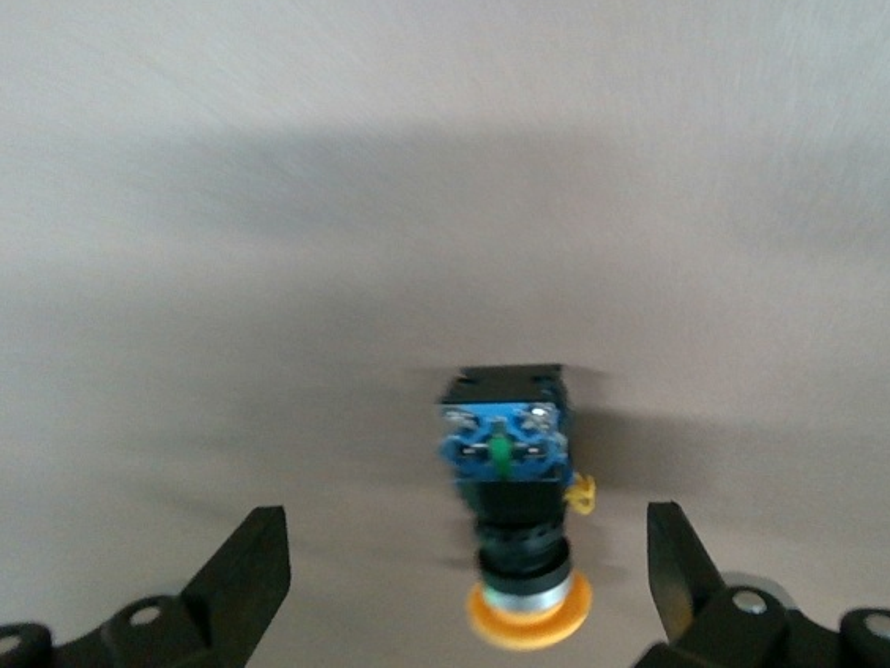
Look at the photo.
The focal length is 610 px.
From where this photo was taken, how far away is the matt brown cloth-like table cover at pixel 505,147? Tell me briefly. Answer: Maybe 17.7 cm.
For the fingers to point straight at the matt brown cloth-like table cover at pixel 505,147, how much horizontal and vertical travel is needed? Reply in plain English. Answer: 1.0 cm right and 9.9 cm up in the end effector's frame.
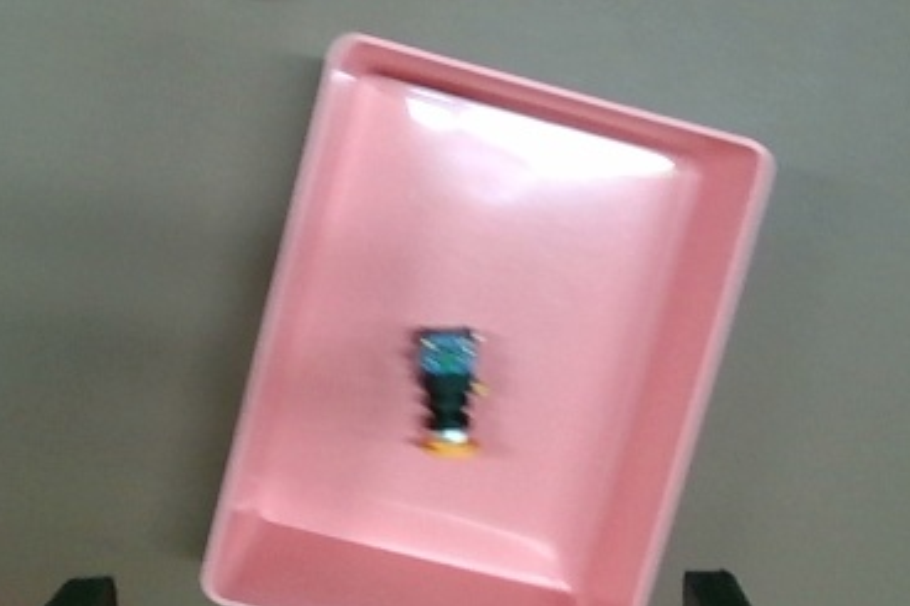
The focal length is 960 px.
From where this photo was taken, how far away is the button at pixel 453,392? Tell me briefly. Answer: Maybe 58.5 cm.
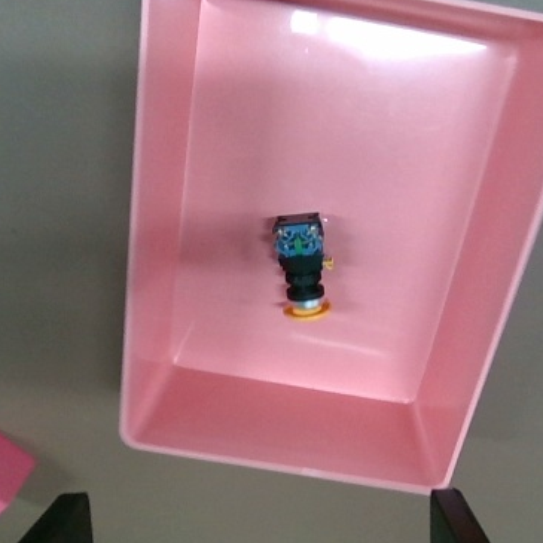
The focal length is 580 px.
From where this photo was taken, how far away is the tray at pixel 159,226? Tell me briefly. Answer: Maybe 40.0 cm.
